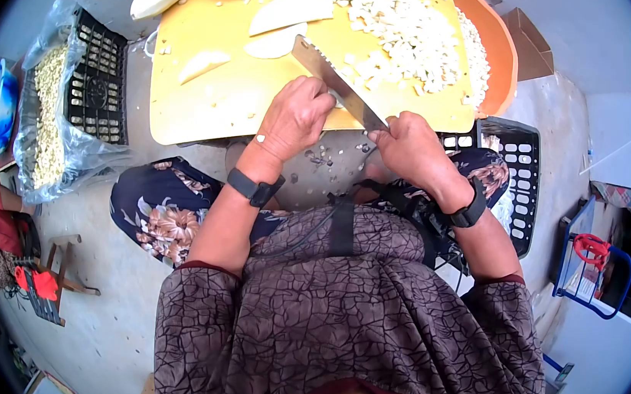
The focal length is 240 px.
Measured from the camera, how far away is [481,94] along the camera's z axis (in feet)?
1.89

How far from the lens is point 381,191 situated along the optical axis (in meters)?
0.46

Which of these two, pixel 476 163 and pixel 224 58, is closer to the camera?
pixel 224 58

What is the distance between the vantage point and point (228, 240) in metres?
0.28

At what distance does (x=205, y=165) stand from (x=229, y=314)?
1.639ft

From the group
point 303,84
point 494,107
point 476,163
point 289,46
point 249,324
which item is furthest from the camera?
point 494,107

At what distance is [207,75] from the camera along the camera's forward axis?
29.9cm

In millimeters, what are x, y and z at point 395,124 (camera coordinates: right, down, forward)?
(88, -81, 241)

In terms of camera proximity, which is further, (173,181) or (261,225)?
(261,225)

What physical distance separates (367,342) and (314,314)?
0.207 ft

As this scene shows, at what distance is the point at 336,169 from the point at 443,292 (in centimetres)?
48.9

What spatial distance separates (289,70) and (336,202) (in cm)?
22.0

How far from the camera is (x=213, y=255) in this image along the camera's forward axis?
271 millimetres

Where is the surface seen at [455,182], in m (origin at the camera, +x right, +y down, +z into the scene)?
(0.143, -0.015, 0.211)

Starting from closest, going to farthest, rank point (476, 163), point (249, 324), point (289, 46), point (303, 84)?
point (249, 324), point (303, 84), point (289, 46), point (476, 163)

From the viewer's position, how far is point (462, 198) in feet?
0.69

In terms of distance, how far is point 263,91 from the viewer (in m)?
0.32

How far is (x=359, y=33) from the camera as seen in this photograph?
0.32 meters

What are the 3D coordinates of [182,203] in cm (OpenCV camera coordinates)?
(-18.8, 1.0, 29.5)

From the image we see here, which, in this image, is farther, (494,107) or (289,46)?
(494,107)

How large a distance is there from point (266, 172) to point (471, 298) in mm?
315

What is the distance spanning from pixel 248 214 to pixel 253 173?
5.4 cm

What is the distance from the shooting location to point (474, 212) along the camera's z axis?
21.0 centimetres
